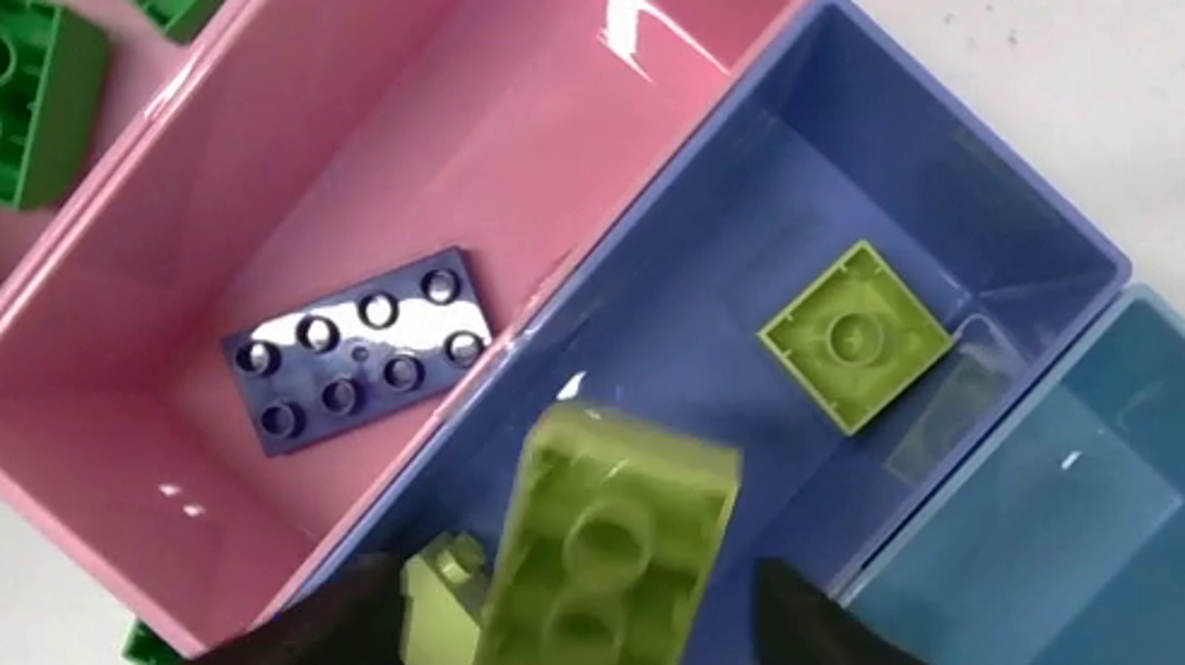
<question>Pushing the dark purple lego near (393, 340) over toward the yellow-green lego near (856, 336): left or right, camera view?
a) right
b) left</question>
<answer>a)</answer>
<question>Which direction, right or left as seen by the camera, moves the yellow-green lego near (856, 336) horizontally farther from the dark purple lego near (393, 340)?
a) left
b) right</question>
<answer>b)</answer>
